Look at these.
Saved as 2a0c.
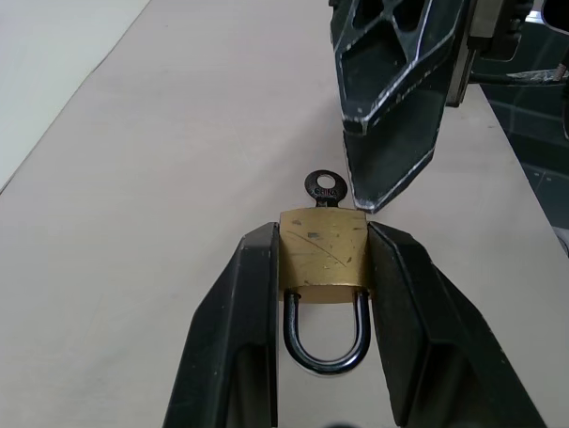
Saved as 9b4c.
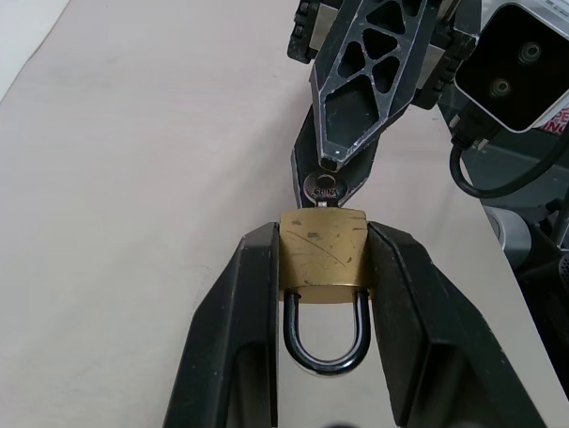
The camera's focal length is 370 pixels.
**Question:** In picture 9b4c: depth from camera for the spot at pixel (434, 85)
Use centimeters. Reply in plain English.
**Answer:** The spot at pixel (434, 85) appears at a camera distance of 14.8 cm.

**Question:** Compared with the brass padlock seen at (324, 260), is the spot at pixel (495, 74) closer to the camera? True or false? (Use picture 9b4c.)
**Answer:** False.

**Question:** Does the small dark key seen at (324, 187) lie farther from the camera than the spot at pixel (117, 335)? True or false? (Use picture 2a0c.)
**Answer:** False.

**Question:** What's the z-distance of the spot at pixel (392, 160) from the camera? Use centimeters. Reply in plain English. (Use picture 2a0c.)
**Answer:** The distance between the lens and the spot at pixel (392, 160) is 9.5 cm.

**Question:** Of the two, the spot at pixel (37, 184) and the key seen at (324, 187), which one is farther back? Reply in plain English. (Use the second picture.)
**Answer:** From the camera's viewpoint, the farther of the spot at pixel (37, 184) and the key seen at (324, 187) is the spot at pixel (37, 184).

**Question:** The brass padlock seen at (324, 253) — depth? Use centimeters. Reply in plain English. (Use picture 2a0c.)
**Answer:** The distance from the camera to the brass padlock seen at (324, 253) comes out to 9.2 cm.

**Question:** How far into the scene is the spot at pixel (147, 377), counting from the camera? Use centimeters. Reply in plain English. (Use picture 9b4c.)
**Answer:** Relative to the camera, the spot at pixel (147, 377) sits at a depth of 18.4 cm.

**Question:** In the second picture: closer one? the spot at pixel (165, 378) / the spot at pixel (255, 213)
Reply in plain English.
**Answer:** Comparing the spot at pixel (165, 378) with the spot at pixel (255, 213), the nearer to the camera is the spot at pixel (165, 378).

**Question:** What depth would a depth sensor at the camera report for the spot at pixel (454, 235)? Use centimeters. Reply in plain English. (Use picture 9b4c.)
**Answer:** The z-distance from the camera to the spot at pixel (454, 235) is 24.1 cm.

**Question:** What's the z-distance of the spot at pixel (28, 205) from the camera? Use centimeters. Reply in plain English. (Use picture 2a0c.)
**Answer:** The spot at pixel (28, 205) appears at a camera distance of 25.9 cm.

